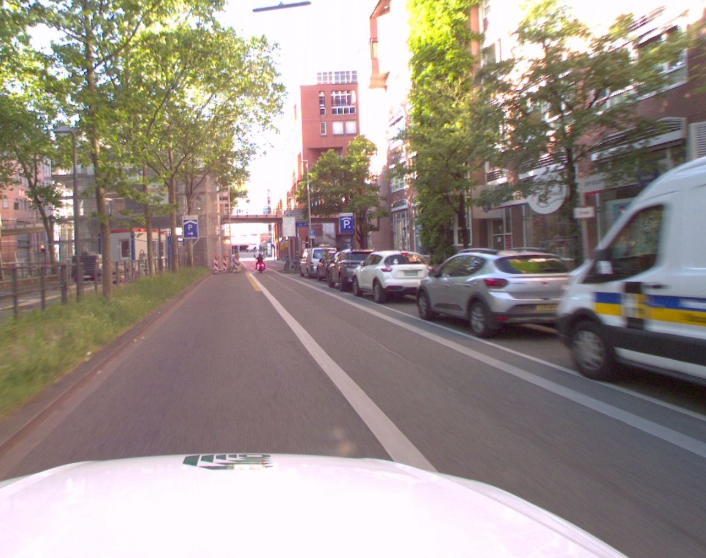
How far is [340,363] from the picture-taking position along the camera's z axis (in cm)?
759

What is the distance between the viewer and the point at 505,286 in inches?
391

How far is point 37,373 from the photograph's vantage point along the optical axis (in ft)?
17.9

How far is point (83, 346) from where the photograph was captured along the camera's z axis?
729 cm

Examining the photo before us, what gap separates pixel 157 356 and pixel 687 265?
6.40 m

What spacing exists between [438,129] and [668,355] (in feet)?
68.5

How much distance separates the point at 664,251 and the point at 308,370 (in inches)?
156

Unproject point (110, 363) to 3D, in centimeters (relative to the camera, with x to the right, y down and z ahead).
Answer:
(-347, 121, 710)

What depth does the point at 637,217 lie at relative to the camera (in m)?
6.57

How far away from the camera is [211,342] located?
9.03m

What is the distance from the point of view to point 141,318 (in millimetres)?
11208

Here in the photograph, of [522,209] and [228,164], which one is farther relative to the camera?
[228,164]

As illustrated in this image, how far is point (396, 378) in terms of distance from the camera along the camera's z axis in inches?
270

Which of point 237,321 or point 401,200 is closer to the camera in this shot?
point 237,321

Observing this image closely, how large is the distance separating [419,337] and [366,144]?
36254 millimetres

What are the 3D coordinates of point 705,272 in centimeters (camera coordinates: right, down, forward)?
(298, -8, 569)

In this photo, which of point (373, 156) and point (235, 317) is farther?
point (373, 156)

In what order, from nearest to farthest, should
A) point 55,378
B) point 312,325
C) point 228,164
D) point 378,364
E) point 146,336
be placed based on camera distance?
point 55,378
point 378,364
point 146,336
point 312,325
point 228,164

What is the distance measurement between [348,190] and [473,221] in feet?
66.3

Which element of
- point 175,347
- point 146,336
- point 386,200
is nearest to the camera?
point 175,347

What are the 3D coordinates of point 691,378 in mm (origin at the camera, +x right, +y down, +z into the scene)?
(2961, 884, 5927)

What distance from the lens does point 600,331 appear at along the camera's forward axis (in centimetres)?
708

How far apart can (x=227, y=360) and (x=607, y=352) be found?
15.2 feet
